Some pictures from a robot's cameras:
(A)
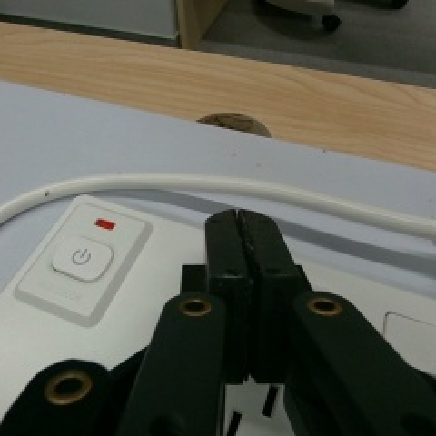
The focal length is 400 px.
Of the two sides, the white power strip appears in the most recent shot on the left.
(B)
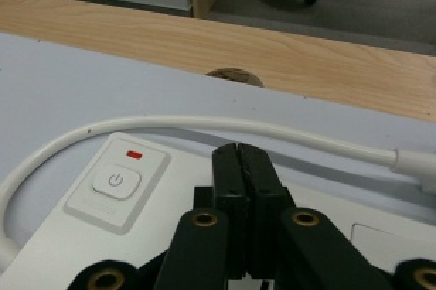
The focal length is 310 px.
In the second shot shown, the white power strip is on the left.
